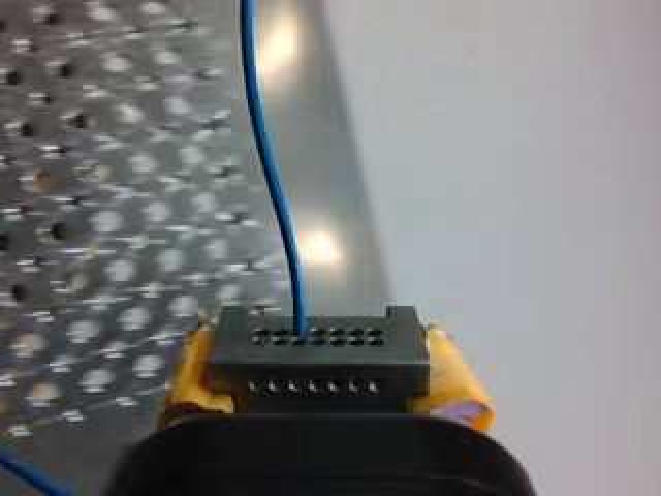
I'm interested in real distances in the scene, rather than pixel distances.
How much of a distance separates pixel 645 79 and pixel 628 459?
0.22m

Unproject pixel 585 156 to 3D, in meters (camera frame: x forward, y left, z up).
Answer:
(0.343, -0.137, 0.049)

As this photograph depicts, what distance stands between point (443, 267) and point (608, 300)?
0.346 feet

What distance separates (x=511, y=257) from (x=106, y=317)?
0.20 m

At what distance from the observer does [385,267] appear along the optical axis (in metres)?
0.28

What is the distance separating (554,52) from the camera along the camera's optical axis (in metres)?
0.33

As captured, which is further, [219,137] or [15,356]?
[219,137]

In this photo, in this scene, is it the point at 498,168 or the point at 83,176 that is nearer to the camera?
the point at 83,176

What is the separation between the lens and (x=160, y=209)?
24.9 centimetres

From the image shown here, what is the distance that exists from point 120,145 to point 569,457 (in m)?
0.29

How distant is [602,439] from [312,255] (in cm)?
21.3

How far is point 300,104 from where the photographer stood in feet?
0.88

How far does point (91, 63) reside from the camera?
0.24 meters

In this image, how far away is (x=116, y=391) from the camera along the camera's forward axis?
9.57 inches

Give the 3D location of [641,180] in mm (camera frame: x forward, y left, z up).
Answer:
(355, -173, 37)

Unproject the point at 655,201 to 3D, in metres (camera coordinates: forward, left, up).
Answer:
(0.359, -0.183, 0.026)

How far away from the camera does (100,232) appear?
24.1cm

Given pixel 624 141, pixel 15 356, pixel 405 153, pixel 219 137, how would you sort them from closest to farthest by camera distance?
pixel 15 356
pixel 219 137
pixel 405 153
pixel 624 141

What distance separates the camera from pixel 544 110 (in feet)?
1.09

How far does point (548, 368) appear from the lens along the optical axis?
1.123 feet

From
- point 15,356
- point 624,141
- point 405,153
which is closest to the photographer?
point 15,356

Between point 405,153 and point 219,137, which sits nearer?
point 219,137

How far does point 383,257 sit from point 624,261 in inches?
6.27
